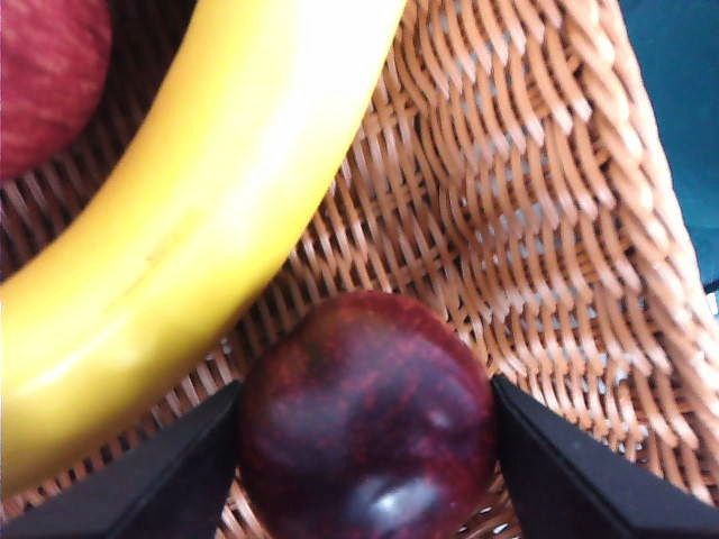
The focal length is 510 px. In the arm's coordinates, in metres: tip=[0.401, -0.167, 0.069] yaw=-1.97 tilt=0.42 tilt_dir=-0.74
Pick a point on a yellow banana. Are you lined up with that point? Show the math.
Yellow banana: pixel (202, 225)
Spot straight below the gripper: (372, 392)
Offset right in the picture ≈ -0.037 m
Offset up in the picture ≈ 0.038 m
Picture right, in the arm's axes = (cos(yaw), sin(yaw)) = (cos(-1.97), sin(-1.97)) = (-0.389, -0.921)
Picture up, in the arm's axes = (-sin(yaw), cos(yaw)) = (0.921, -0.389)
Move = offset right × picture right + offset up × picture up = -0.037 × (-0.389, -0.921) + 0.038 × (0.921, -0.389) = (0.049, 0.019) m
Goal = tip + move = (0.401, -0.167) + (0.049, 0.019) = (0.450, -0.148) m
Distance to move = √(0.049² + 0.019²) = 0.053 m
Lined up (within 0.02 m)? 0.053 ≥ 0.02, so no
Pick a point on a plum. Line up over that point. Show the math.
Plum: pixel (365, 416)
Spot straight below the gripper: (372, 392)
Offset right in the picture ≈ -0.005 m
Offset up in the picture ≈ 0.001 m
Picture right, in the arm's axes = (cos(yaw), sin(yaw)) = (cos(-1.97), sin(-1.97)) = (-0.389, -0.921)
Picture up, in the arm's axes = (-sin(yaw), cos(yaw)) = (0.921, -0.389)
Move = offset right × picture right + offset up × picture up = -0.005 × (-0.389, -0.921) + 0.001 × (0.921, -0.389) = (0.003, 0.004) m
Goal = tip + move = (0.401, -0.167) + (0.003, 0.004) = (0.404, -0.163) m
Distance to move = √(0.003² + 0.004²) = 0.005 m
Lined up before moving (within 0.02 m)? 0.005 < 0.02, so yes
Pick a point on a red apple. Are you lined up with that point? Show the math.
Red apple: pixel (45, 79)
Spot straight below the gripper: (372, 392)
Offset right in the picture ≈ -0.065 m
Offset up in the picture ≈ 0.066 m
Picture right, in the arm's axes = (cos(yaw), sin(yaw)) = (cos(-1.97), sin(-1.97)) = (-0.389, -0.921)
Picture up, in the arm's axes = (-sin(yaw), cos(yaw)) = (0.921, -0.389)
Move = offset right × picture right + offset up × picture up = -0.065 × (-0.389, -0.921) + 0.066 × (0.921, -0.389) = (0.086, 0.034) m
Goal = tip + move = (0.401, -0.167) + (0.086, 0.034) = (0.487, -0.133) m
Distance to move = √(0.086² + 0.034²) = 0.092 m
Lined up (within 0.02 m)? 0.092 ≥ 0.02, so no
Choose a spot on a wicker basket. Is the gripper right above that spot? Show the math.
Wicker basket: pixel (539, 225)
Spot straight below the gripper: (372, 392)
Offset right in the picture ≈ 0.043 m
Offset up in the picture ≈ 0.041 m
Picture right, in the arm's axes = (cos(yaw), sin(yaw)) = (cos(-1.97), sin(-1.97)) = (-0.389, -0.921)
Picture up, in the arm's axes = (-sin(yaw), cos(yaw)) = (0.921, -0.389)
Move = offset right × picture right + offset up × picture up = 0.043 × (-0.389, -0.921) + 0.041 × (0.921, -0.389) = (0.021, -0.056) m
Goal = tip + move = (0.401, -0.167) + (0.021, -0.056) = (0.422, -0.223) m
Distance to move = √(0.021² + (-0.056)²) = 0.060 m
Lined up (within 0.02 m)? 0.060 ≥ 0.02, so no
